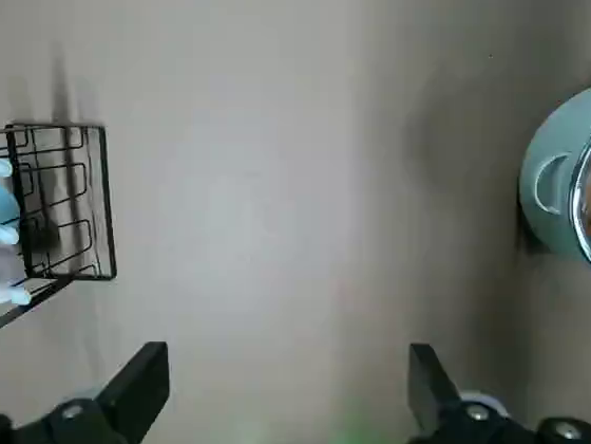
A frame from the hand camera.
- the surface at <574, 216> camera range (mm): 449
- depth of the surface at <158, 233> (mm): 619
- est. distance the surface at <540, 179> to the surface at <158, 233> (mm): 530
